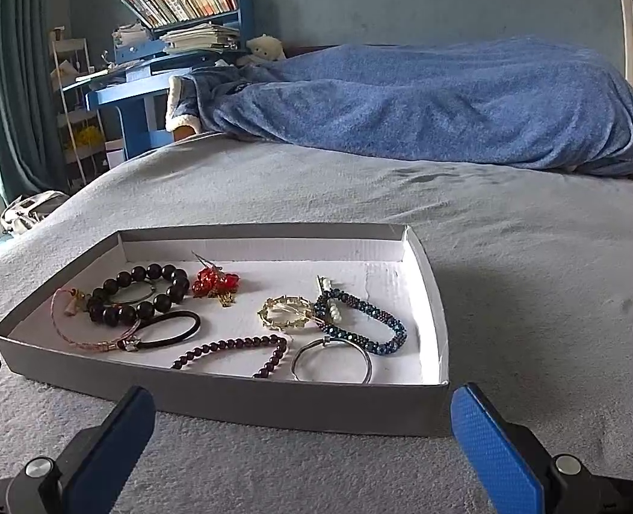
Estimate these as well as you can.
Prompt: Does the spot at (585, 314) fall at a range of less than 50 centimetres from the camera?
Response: yes

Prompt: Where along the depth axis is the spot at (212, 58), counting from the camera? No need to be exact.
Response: around 126 centimetres

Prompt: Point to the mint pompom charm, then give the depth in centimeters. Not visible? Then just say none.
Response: none

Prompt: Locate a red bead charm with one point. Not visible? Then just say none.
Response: (214, 282)

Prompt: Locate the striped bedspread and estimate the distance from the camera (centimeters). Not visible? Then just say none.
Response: none

